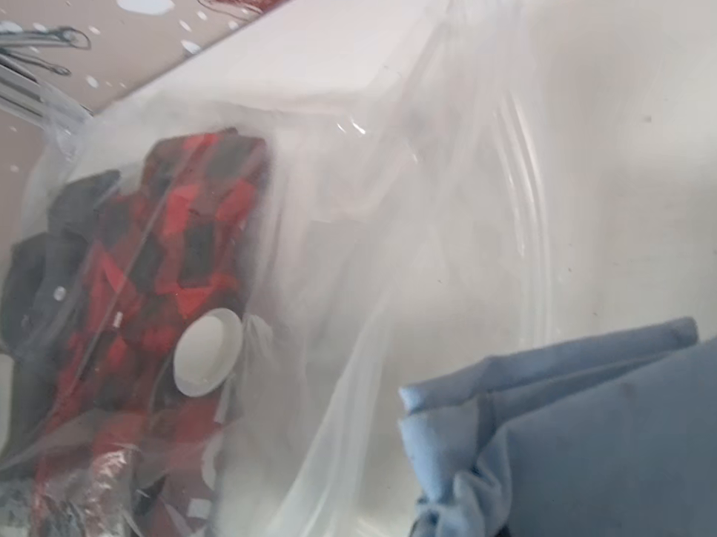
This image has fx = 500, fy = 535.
[INFO] lens-to-round white valve at 206,352 distance: 0.352 m
[INFO] nearer of point 520,487 and point 25,47: point 520,487
[INFO] distant one of point 569,98, point 430,475: point 569,98
[INFO] true distance point 520,487 to the round white valve at 206,352: 0.294 m
[INFO] point 367,44 camera distance: 0.374 m
[INFO] point 1,262 depth: 0.724 m
[INFO] point 17,190 distance to camera: 0.746 m
